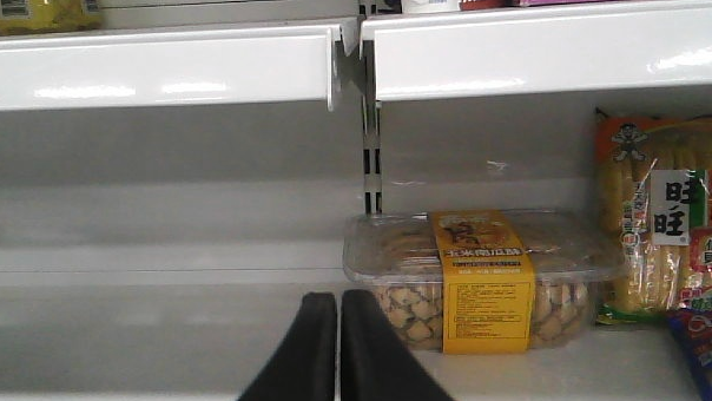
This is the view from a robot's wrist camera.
how far r the fingers from the yellow label
Roughly is fine. Write numbers in words. -> thirty-eight centimetres
